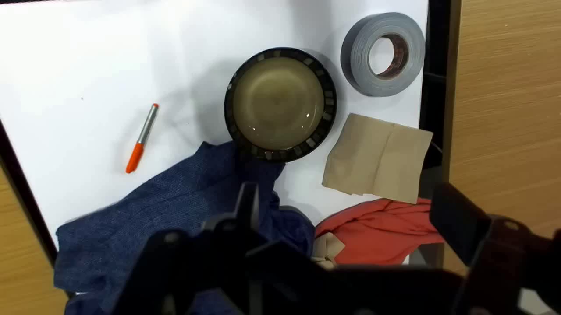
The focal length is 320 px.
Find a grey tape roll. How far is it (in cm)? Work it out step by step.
Location: (412, 35)
Edges: (340, 54), (424, 54)
Size in the image = 424 - 340 = 84 px
True size: about 15.7 cm
Depth = focal length * true size / size in the image = 320 * 15.7 / 84 = 59.8 cm
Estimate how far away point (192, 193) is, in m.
0.592
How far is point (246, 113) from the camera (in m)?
0.591
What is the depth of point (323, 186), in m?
0.710
